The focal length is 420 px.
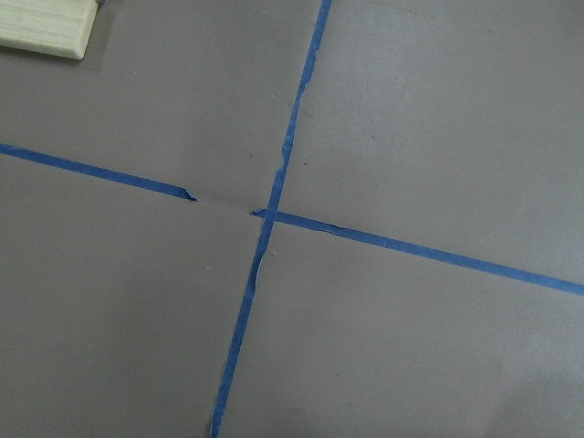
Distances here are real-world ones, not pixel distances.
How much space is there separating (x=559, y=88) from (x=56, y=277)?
0.537 meters

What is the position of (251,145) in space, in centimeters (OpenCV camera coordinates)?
(-4.2, -7.2, 42.0)

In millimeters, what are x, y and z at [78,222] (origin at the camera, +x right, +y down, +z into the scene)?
(-207, 4, 406)

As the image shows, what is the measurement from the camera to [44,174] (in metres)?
0.411

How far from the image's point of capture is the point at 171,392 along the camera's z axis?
15.28 inches

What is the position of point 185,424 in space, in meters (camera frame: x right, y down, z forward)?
(-0.098, 0.189, 0.385)

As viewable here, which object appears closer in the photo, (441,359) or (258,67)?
(441,359)

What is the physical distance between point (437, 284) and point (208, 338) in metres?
0.224

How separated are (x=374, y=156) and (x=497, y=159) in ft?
0.408

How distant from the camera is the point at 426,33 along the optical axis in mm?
440

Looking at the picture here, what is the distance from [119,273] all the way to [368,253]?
239 mm

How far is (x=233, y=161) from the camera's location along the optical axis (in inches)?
16.44

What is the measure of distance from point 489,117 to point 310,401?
13.05 inches

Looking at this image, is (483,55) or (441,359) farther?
(483,55)

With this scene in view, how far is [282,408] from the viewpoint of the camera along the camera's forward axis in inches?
15.32

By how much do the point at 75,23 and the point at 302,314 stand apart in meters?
0.361

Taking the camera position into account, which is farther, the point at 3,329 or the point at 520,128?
the point at 520,128

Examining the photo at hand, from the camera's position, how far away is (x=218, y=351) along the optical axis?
394 mm

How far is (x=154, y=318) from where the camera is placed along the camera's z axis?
1.300 feet

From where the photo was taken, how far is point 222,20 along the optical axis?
0.436 m

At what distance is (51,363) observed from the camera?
1.276 ft
